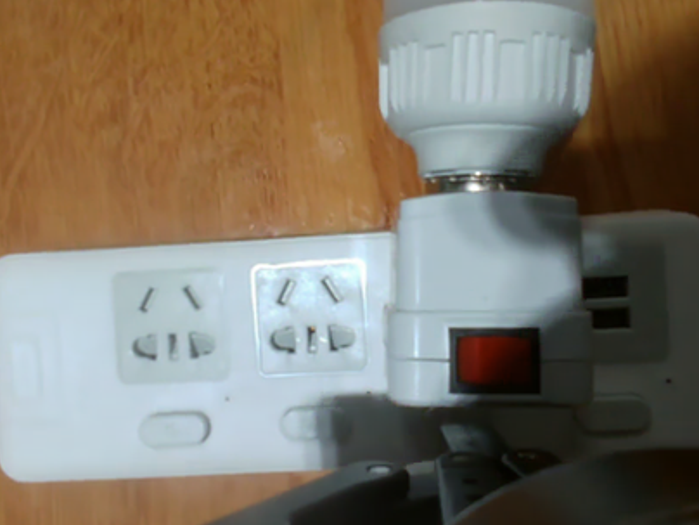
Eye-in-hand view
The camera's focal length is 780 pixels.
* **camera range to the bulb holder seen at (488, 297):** 16.4 cm.
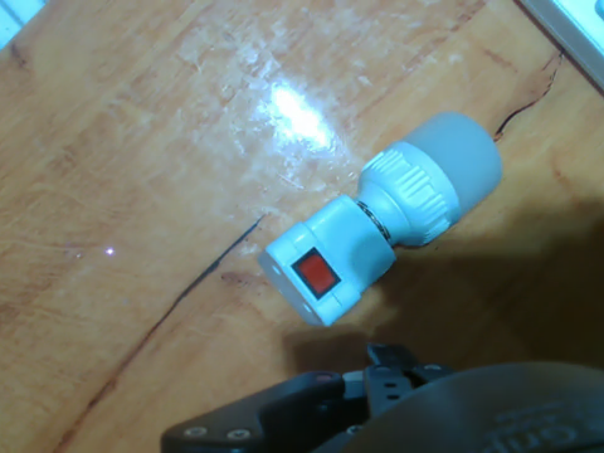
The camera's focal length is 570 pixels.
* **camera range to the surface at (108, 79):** 31.2 cm.
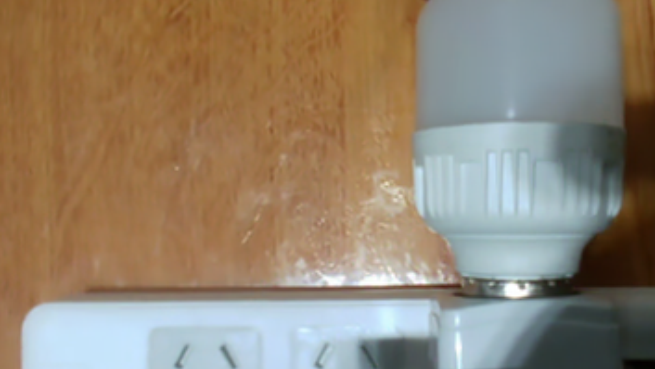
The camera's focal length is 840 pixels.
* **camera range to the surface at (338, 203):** 27.7 cm.
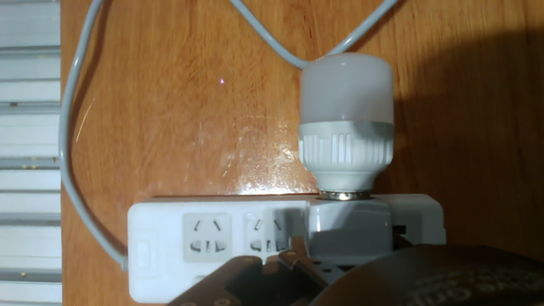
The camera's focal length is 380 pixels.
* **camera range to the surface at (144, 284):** 26.7 cm.
